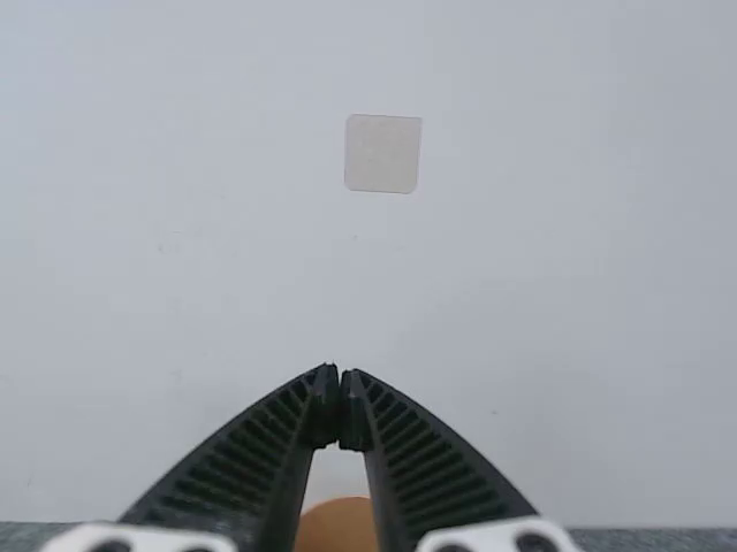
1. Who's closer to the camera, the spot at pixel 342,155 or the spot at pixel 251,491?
the spot at pixel 251,491
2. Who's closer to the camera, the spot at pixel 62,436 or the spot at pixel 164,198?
the spot at pixel 164,198
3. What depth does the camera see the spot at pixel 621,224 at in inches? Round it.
approx. 16 inches
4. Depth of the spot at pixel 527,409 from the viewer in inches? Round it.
approx. 18 inches
